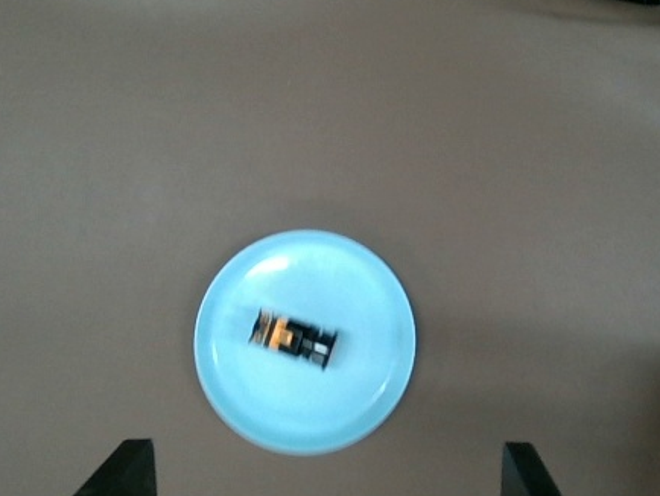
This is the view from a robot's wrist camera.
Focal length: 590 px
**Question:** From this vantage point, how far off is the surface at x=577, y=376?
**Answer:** Roughly 51.4 centimetres.

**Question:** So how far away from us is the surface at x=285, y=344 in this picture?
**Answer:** The camera is 48.2 centimetres from the surface at x=285, y=344.

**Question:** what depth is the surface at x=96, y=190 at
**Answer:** Looks like 52.3 centimetres.

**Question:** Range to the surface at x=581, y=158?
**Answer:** Around 52.2 centimetres.

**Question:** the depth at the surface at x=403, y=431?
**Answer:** Its depth is about 51.3 centimetres.

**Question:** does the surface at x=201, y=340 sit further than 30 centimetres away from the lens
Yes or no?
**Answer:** yes

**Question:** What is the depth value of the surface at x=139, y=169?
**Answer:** 52.4 centimetres or so.

